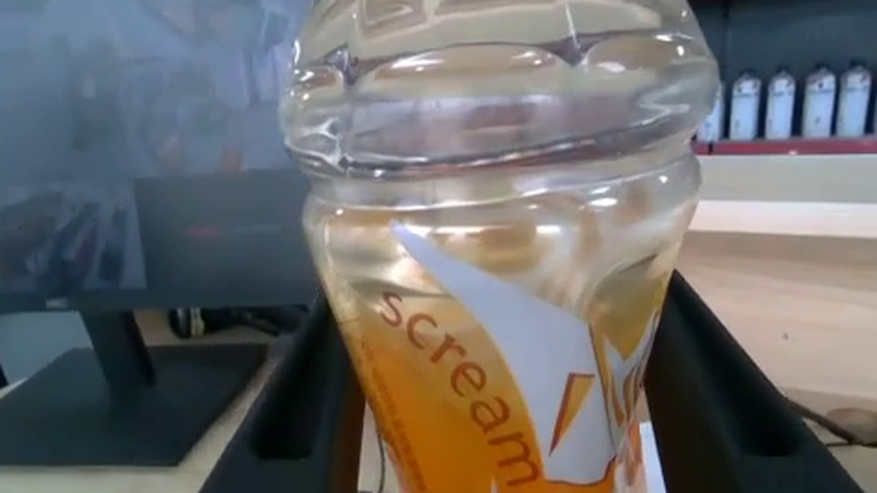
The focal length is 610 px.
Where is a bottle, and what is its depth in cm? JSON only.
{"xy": [822, 78], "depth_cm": 156.5}
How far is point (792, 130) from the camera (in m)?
1.657
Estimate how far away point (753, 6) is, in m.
1.689
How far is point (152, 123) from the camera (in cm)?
44.4
